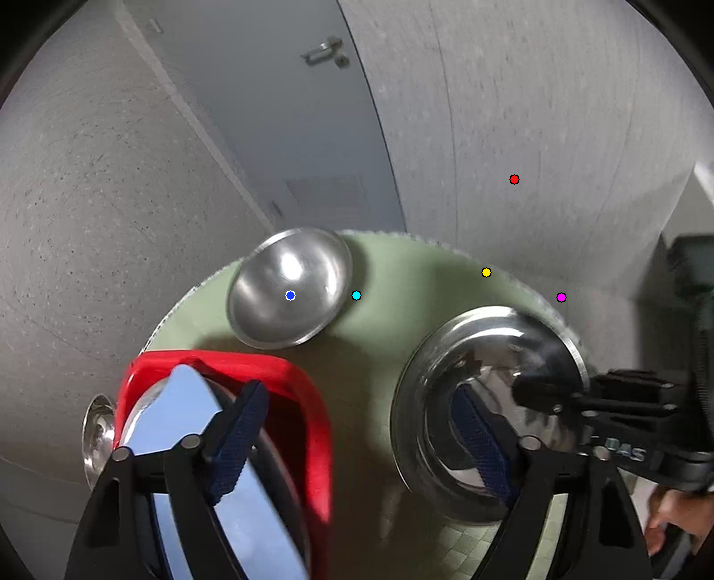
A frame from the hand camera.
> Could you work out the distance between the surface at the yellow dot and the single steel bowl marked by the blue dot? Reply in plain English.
roughly 22.7 cm
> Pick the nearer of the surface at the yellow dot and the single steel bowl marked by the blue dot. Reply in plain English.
Closer: the surface at the yellow dot
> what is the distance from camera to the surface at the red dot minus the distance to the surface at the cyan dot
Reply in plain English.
27.9 cm farther.
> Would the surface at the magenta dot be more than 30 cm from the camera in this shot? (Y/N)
Y
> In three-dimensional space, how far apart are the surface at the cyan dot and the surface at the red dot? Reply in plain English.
That's roughly 59.3 cm.
